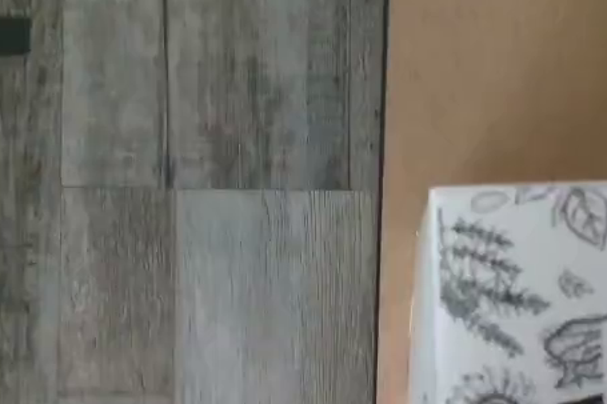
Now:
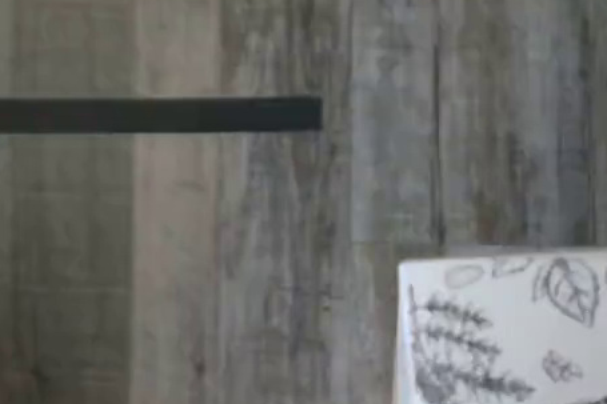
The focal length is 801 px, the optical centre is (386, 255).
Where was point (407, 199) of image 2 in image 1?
[129, 134]
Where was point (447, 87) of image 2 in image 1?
[177, 2]
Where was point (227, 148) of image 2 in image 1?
out of view
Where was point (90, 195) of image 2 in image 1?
out of view
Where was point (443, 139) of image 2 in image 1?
[172, 63]
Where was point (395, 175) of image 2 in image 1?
[115, 105]
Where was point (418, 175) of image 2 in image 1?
[142, 105]
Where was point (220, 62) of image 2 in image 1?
out of view
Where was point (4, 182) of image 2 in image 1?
out of view
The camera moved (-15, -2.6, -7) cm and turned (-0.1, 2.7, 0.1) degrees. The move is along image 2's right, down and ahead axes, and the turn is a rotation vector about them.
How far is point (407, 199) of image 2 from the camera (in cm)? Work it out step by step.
Same point in image 1: (129, 134)
Lens distortion: small
Corrected for the turn = (129, 134) rotated by (0.1, -2.7, -0.1) degrees = (86, 131)
Shift in x = 86 - 407 = -321 px
Pixels from centre = 86 - 386 = -300 px
Depth = (focal length × move right - pixels from centre × move ahead) / shift = (801 × (-15) - (-300) × (-7)) / (-321) = (-12015 - 2100) / (-321) = -14115 / (-321) = 44.0 cm
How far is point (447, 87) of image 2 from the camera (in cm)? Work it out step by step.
Same point in image 1: (177, 2)
Lens distortion: small
Corrected for the turn = (177, 2) rotated by (0.1, -2.7, -0.1) degrees = (136, -3)
Shift in x = 136 - 447 = -311 px
Pixels from centre = 136 - 386 = -250 px
Depth = (focal length × move right - pixels from centre × move ahead) / shift = (801 × (-15) - (-250) × (-7)) / (-311) = (-12015 - 1750) / (-311) = -13765 / (-311) = 44.3 cm
